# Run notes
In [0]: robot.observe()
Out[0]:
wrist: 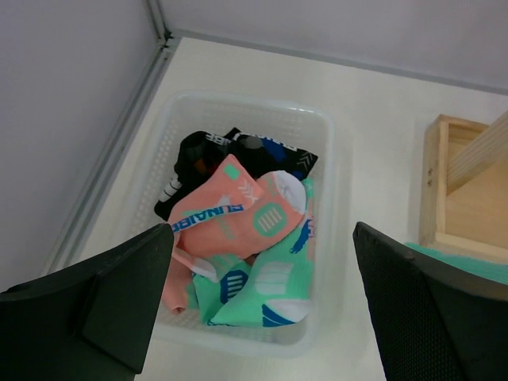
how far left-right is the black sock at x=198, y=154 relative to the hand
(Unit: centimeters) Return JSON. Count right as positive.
{"right_cm": -9.3}
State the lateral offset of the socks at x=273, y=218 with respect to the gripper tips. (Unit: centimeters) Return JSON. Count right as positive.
{"right_cm": 2.0}
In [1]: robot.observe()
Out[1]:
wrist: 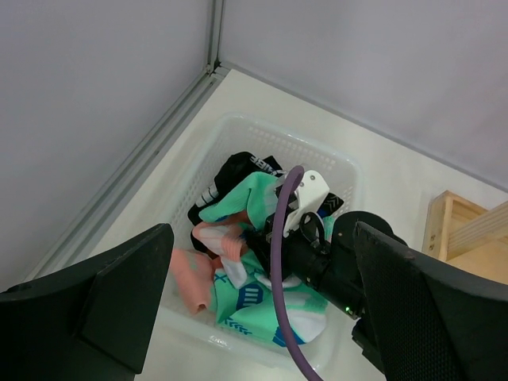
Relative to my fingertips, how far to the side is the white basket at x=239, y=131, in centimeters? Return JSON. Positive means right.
{"right_cm": -3.8}
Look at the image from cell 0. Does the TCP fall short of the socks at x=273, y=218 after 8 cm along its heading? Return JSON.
{"answer": true}
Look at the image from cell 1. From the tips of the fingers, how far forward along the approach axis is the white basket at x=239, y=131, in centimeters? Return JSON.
{"answer_cm": 35.1}
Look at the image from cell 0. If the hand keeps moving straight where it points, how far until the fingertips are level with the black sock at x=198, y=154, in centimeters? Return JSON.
{"answer_cm": 26.0}
